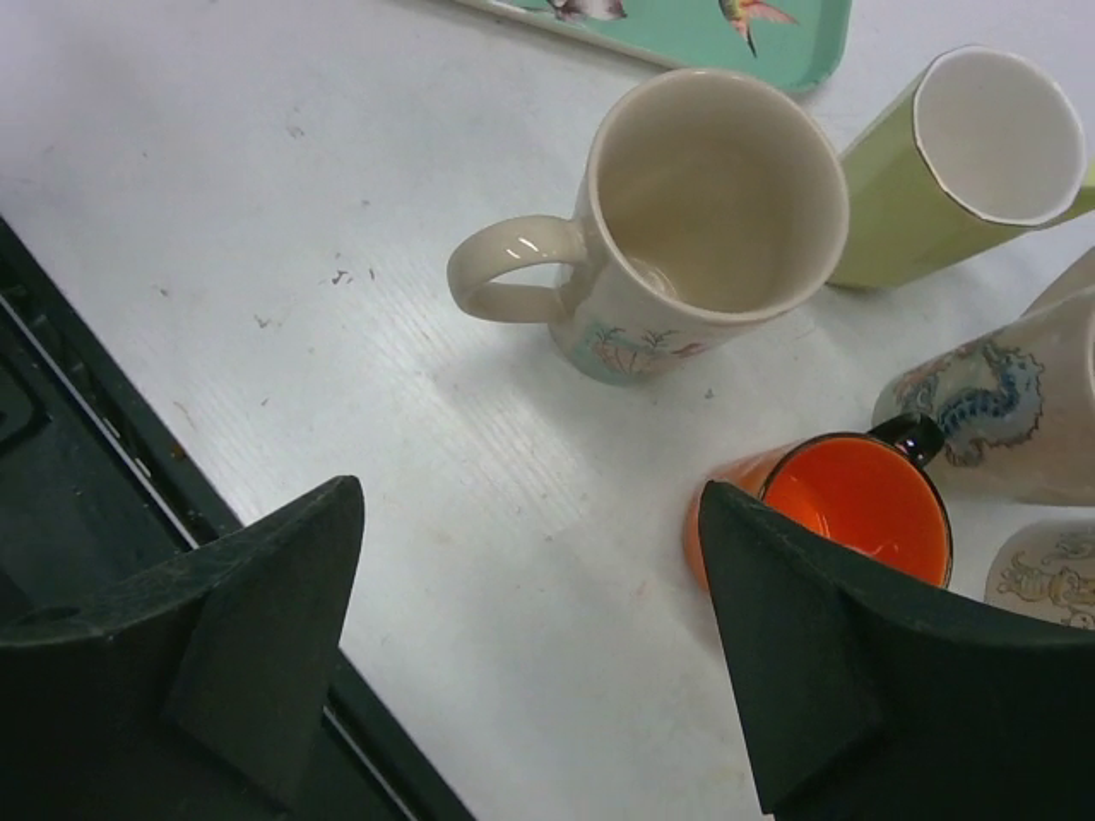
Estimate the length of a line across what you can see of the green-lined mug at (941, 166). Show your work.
Physical span ≈ 7.6 cm
Endpoints: (910, 85), (975, 253)
Span in the image = √((975 - 910)² + (253 - 85)²) = 180 px
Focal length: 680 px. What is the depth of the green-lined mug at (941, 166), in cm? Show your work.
Depth = focal length · physical span / span in the image = 680 · 7.6 / 180 = 28.7 cm
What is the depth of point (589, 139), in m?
0.372
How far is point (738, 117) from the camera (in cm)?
24.2
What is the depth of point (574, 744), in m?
0.317
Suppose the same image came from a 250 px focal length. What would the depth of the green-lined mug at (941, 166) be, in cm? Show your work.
Depth = focal length · physical span / span in the image = 250 · 7.6 / 180 = 10.6 cm
